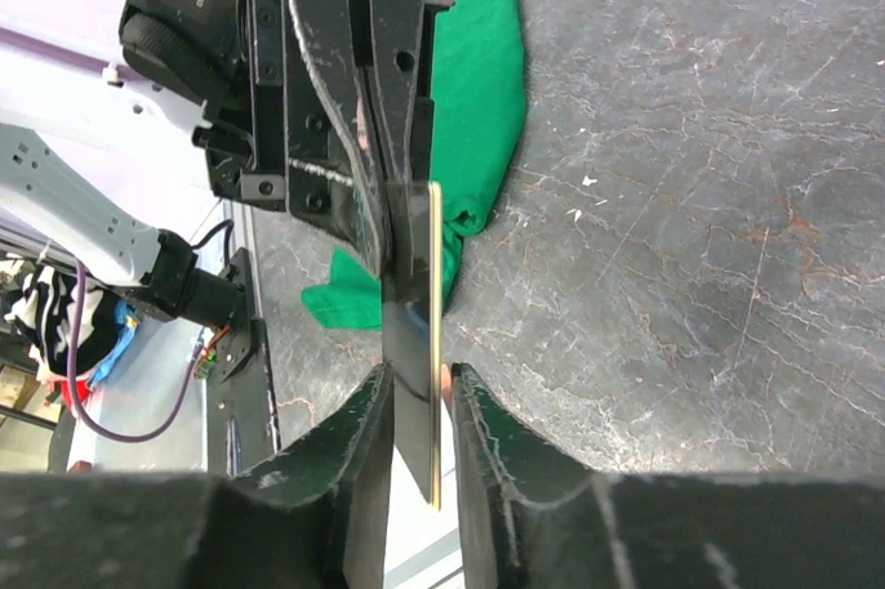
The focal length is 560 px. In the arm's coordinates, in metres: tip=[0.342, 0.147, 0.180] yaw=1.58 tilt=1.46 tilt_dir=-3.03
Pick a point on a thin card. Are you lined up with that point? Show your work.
Thin card: at (416, 322)
Spot straight below the gripper: (430, 377)
Gap right in the image ≈ -0.003 m
Gap up in the image ≈ 0.016 m
Image right, in the arm's axes = (cos(yaw), sin(yaw)) = (cos(1.58), sin(1.58)) = (-0.009, 1.000)
Image up, in the arm's axes = (-sin(yaw), cos(yaw)) = (-1.000, -0.009)
Move = gap right × image right + gap up × image up = -0.003 × (-0.009, 1.000) + 0.016 × (-1.000, -0.009) = (-0.016, -0.003) m
Goal = tip + move = (0.342, 0.147) + (-0.016, -0.003) = (0.326, 0.144) m
Distance to move = √((-0.016)² + (-0.003)²) = 0.016 m
Lined up (within 0.02 m)? 0.016 < 0.02, so yes
